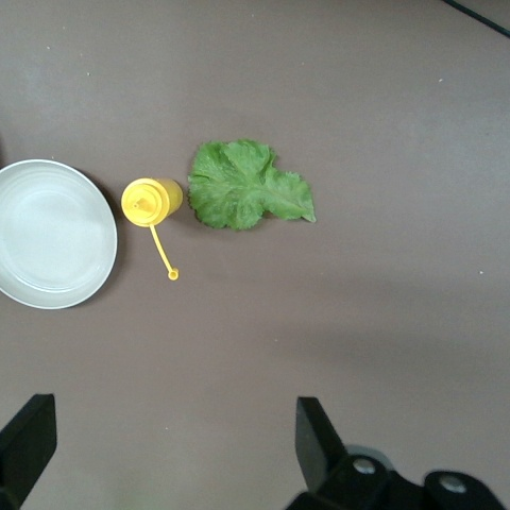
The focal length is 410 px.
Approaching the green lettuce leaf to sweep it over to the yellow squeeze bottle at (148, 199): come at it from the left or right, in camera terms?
right

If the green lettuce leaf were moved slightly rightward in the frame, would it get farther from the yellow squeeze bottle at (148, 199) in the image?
yes

